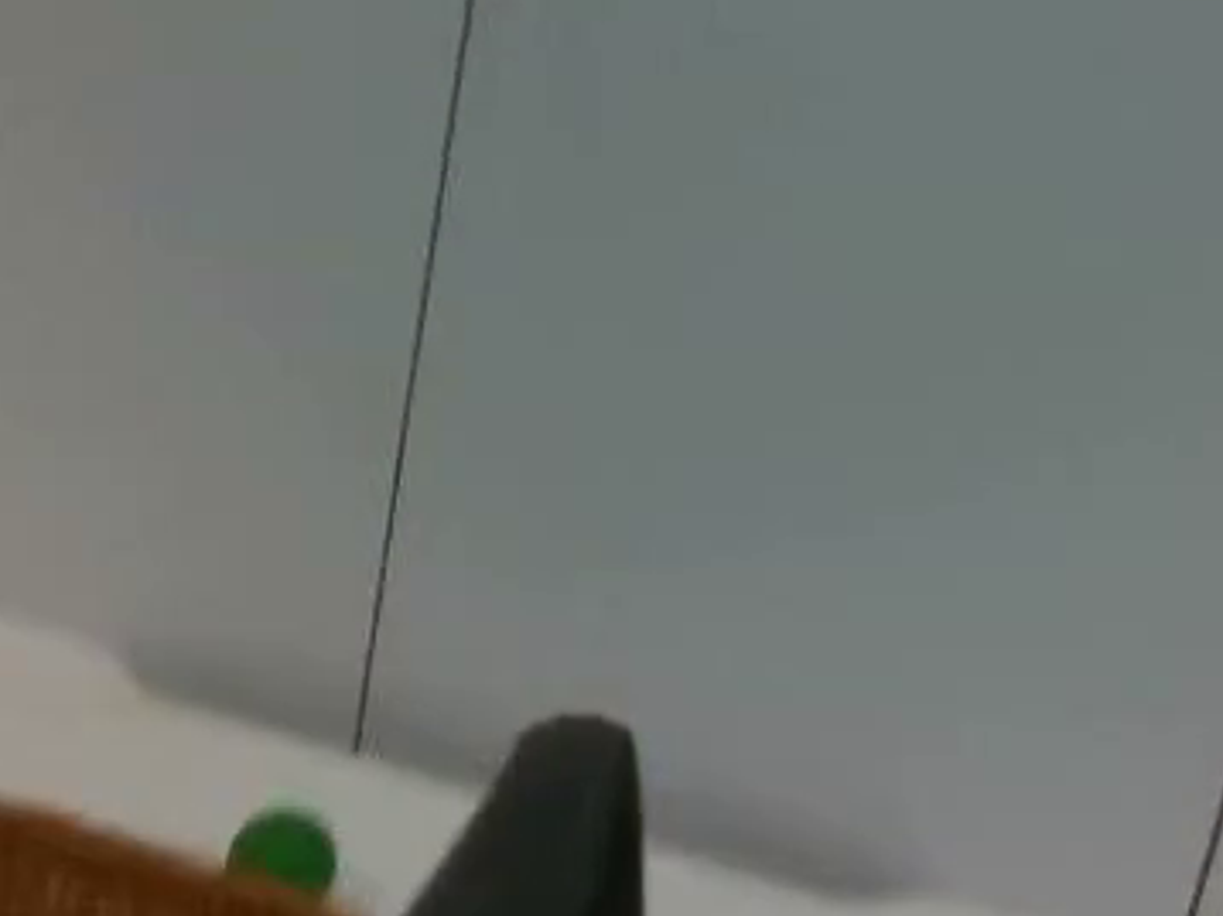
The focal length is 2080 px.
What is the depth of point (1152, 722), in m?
0.93
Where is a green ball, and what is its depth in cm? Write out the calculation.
Position in the image: (285, 845)
Edge pixels: (238, 831), (336, 862)
Span in the image = √((336 − 238)² + (862 − 831)²) = 103 px
Real span ≈ 4.2 cm
Depth = focal length × real span ÷ span in the image = 2080 × 4.2 ÷ 103 = 84.8 cm
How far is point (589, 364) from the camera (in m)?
0.94
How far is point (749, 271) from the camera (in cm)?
91.0
